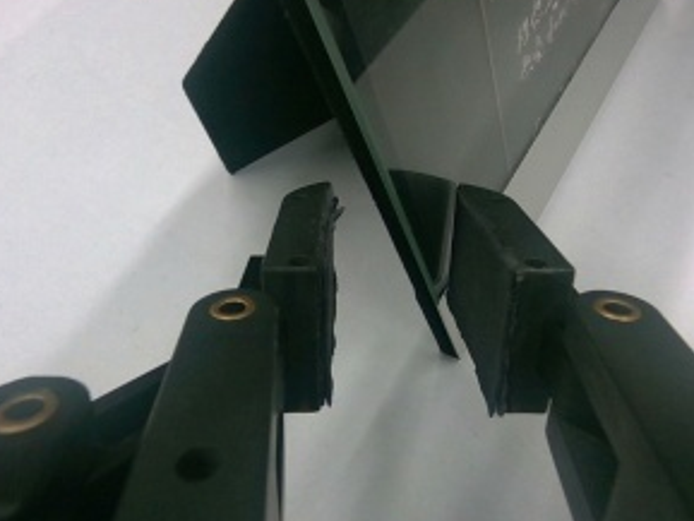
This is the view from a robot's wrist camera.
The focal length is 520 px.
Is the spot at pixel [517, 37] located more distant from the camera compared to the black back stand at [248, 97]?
no
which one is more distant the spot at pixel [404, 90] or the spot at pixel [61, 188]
spot at pixel [61, 188]
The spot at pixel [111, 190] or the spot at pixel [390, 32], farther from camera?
spot at pixel [111, 190]
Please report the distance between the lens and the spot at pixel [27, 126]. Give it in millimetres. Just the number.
201
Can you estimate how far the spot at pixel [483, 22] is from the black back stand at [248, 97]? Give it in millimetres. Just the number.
88
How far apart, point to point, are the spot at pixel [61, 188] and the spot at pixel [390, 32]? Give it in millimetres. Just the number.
155
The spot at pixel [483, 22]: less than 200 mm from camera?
yes
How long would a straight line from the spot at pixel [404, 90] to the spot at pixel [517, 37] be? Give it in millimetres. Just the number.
38
